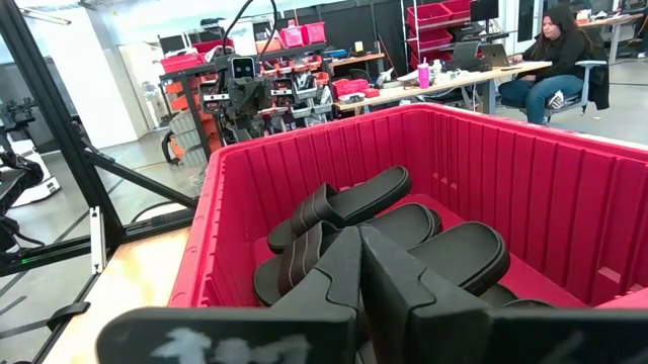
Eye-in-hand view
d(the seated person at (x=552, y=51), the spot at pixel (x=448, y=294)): 353.9cm.
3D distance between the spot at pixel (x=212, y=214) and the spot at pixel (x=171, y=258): 39.0cm.
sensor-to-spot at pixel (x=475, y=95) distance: 309.3cm.
